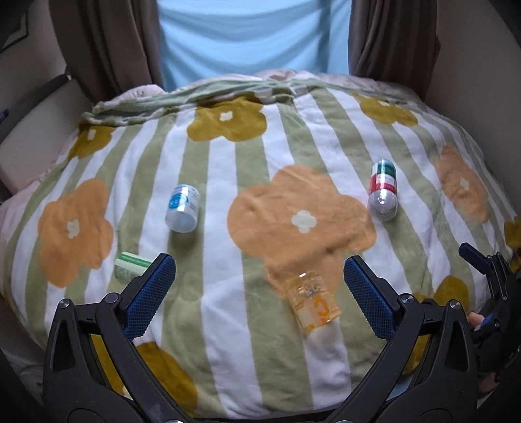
Measure longest side of the white jar at pixel (x=181, y=218). Measure in mm. Somewhere around 92 mm.
